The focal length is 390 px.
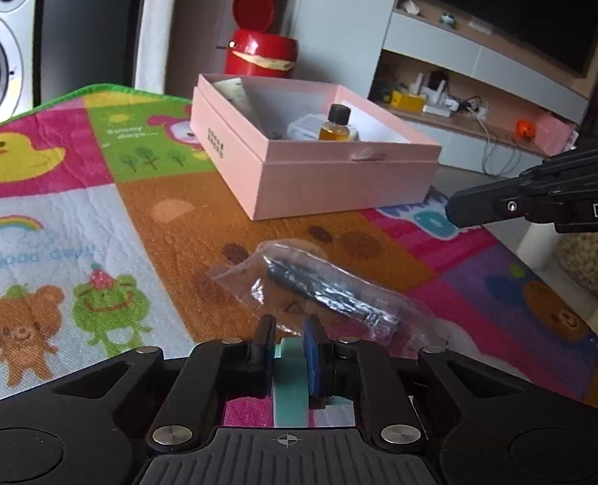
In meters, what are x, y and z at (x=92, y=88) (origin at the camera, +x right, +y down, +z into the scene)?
(-0.285, -0.212, 0.452)

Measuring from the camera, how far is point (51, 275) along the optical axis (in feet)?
0.676

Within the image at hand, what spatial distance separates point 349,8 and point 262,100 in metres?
1.425

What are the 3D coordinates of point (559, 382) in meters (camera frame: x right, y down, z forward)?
(0.194, 0.106, 0.227)

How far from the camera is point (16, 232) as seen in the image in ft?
0.735

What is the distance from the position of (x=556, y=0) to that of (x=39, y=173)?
2.792 metres

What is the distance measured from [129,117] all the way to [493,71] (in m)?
2.130

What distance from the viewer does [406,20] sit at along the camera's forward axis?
1614 millimetres

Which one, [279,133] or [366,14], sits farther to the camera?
[366,14]

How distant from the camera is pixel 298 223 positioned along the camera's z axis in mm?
324

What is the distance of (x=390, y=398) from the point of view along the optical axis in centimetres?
7.3

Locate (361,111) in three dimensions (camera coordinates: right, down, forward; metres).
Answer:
(0.080, -0.167, 0.471)

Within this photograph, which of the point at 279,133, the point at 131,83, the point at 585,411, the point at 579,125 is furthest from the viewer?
the point at 579,125

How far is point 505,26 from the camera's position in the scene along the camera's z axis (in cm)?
178.5

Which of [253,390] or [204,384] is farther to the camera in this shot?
[253,390]

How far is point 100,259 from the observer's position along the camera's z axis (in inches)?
9.17

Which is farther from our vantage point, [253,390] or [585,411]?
[253,390]

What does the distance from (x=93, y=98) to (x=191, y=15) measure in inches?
41.61

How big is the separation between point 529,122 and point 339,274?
112.57 inches

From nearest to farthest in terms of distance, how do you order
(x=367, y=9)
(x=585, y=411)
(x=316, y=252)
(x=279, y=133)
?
(x=585, y=411), (x=316, y=252), (x=279, y=133), (x=367, y=9)

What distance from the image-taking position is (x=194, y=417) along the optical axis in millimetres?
65

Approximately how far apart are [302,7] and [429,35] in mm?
675

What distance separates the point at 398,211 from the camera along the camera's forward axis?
38.3 centimetres
